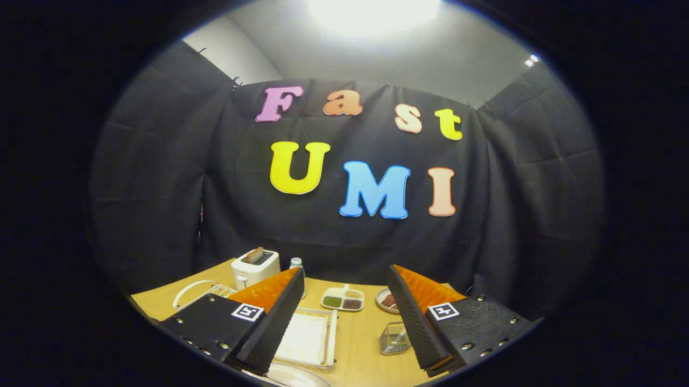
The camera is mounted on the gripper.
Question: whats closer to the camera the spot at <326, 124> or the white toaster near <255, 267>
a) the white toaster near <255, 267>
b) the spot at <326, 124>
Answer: a)

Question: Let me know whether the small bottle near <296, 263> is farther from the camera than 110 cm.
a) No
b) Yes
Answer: a)

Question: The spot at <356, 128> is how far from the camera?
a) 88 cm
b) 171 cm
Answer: a)

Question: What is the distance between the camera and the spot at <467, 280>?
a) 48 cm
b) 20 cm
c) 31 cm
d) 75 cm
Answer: d)

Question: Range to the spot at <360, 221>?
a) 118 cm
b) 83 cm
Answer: b)

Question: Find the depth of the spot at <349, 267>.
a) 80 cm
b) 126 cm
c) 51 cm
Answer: a)

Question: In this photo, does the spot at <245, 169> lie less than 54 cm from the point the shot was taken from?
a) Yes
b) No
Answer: b)

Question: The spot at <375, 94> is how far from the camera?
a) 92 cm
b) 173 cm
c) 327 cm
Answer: a)

